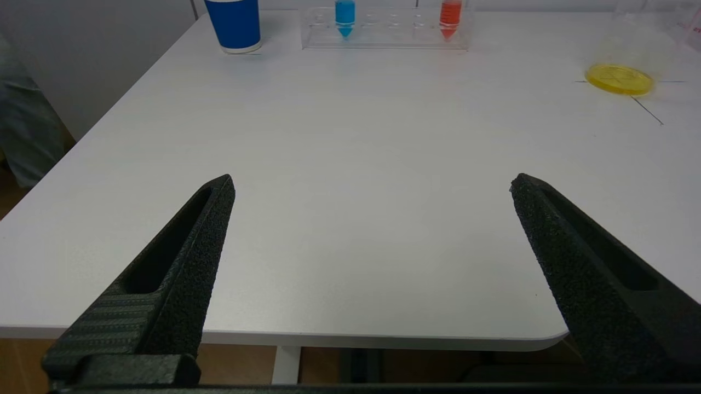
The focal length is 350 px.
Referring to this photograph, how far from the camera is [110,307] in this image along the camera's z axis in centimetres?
7.1

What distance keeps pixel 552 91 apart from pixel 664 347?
0.439 metres

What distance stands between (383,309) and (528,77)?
382mm

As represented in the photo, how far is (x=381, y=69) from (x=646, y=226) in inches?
13.18

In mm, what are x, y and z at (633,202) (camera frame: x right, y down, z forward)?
(236, 6, 288)

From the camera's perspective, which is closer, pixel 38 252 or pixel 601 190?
pixel 38 252

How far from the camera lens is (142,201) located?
0.297m

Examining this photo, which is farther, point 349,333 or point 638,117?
point 638,117

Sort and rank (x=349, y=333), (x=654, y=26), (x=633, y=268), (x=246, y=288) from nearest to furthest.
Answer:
(x=633, y=268), (x=349, y=333), (x=246, y=288), (x=654, y=26)

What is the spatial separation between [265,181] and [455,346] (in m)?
0.198

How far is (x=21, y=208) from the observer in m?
0.293

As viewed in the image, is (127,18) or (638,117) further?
(127,18)

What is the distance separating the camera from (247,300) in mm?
231

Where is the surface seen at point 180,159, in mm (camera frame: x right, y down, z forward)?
(-159, -33, 337)

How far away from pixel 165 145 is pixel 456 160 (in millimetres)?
286

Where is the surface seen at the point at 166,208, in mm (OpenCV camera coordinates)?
(-150, 11, 291)

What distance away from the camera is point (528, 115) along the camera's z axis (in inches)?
15.17

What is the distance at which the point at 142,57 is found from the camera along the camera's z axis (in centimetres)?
75.5

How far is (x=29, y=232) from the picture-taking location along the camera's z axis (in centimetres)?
27.5

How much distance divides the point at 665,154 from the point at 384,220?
0.284m

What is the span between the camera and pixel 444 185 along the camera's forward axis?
30.6cm

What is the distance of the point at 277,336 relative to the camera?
0.217m

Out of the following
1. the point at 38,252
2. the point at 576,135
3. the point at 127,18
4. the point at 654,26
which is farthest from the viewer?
the point at 127,18
